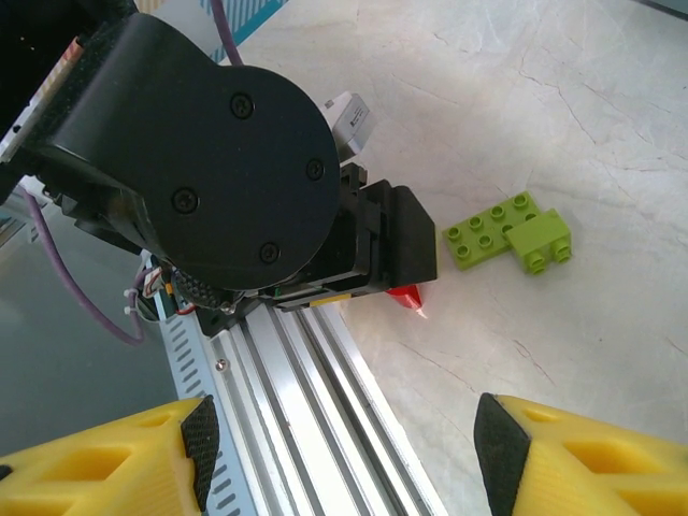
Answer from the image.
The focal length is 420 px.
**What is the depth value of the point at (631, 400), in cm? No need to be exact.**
22 centimetres

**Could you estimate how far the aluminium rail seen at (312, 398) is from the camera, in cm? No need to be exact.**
31 centimetres

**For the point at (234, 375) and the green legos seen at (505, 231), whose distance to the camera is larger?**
the point at (234, 375)

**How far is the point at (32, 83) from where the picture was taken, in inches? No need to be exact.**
5 inches

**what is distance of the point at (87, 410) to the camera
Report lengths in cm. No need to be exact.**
40 centimetres

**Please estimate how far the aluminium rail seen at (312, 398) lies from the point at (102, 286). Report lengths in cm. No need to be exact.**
31 centimetres

